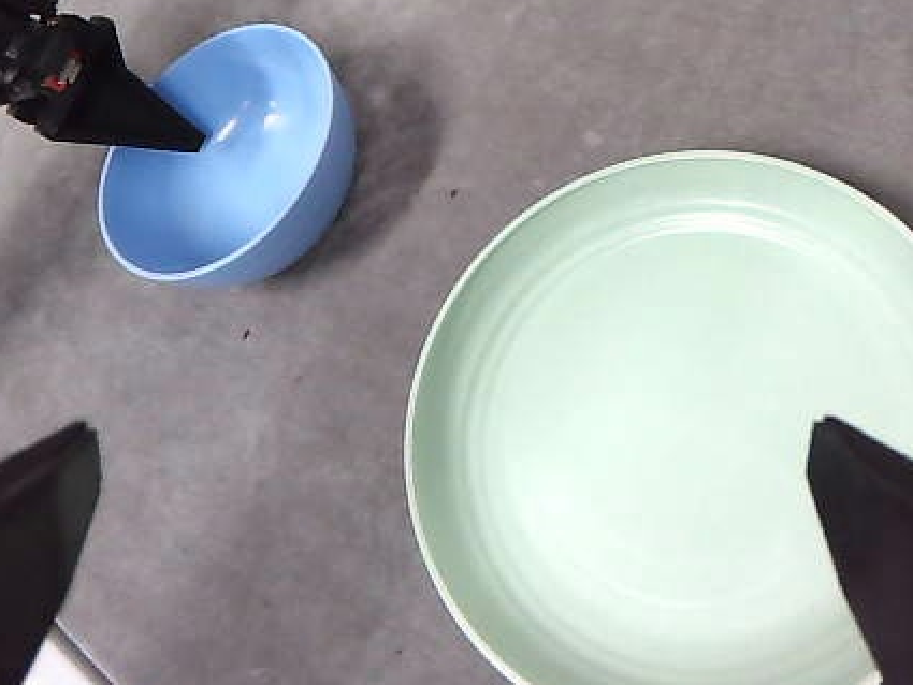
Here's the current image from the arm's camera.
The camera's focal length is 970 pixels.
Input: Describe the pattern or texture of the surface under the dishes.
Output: The surface is a mottled, cloudy grey with a few small dark specks on it.
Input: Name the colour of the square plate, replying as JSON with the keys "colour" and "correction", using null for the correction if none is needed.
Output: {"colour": "pale green", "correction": "The plate is round, not square."}
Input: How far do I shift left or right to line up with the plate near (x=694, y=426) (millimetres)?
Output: 85 right
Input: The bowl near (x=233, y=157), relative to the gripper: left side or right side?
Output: left
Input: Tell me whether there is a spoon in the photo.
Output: No, there is no spoon in the photo.
